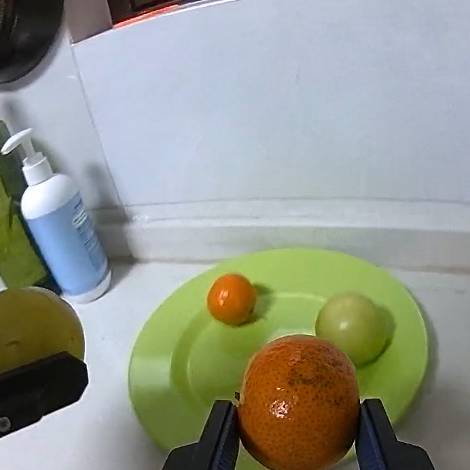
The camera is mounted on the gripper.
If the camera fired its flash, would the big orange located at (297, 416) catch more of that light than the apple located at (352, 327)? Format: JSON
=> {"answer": "yes"}
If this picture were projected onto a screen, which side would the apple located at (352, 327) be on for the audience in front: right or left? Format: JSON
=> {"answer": "right"}
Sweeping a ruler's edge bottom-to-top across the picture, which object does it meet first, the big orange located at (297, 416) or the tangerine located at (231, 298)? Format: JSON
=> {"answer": "the big orange"}
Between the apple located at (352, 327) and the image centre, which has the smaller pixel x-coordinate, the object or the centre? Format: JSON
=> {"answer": "the centre"}
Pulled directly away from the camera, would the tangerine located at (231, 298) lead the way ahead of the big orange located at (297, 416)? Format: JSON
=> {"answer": "yes"}
